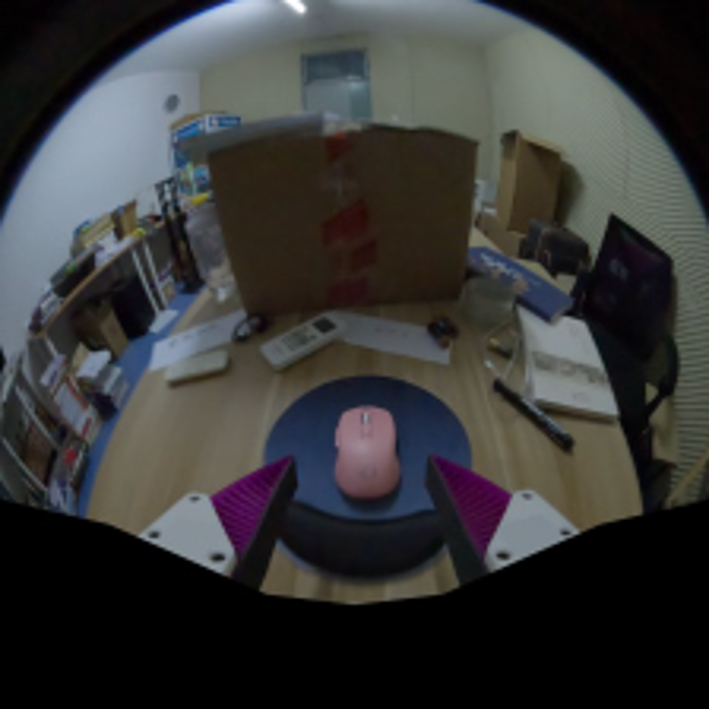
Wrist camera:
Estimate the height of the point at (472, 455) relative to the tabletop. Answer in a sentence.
Measured up from the tabletop, the point at (472, 455) is at 0.0 cm.
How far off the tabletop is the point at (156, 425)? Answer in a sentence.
Relative to the tabletop, the height of the point at (156, 425) is 0.0 cm.
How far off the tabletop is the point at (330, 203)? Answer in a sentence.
Relative to the tabletop, the height of the point at (330, 203) is 19.6 cm.
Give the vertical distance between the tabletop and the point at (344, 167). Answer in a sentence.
Measured up from the tabletop, the point at (344, 167) is at 25.2 cm.
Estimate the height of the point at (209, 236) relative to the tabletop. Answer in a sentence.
Measured up from the tabletop, the point at (209, 236) is at 15.5 cm.
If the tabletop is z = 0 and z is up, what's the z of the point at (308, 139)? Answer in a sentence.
Measured up from the tabletop, the point at (308, 139) is at 30.2 cm.
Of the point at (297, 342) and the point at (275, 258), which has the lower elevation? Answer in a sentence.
Of the point at (297, 342) and the point at (275, 258), the point at (297, 342) is lower.
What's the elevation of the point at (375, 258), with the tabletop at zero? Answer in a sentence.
Relative to the tabletop, the height of the point at (375, 258) is 9.6 cm.
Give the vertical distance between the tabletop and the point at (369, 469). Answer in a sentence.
The point at (369, 469) is 4.1 cm above the tabletop.
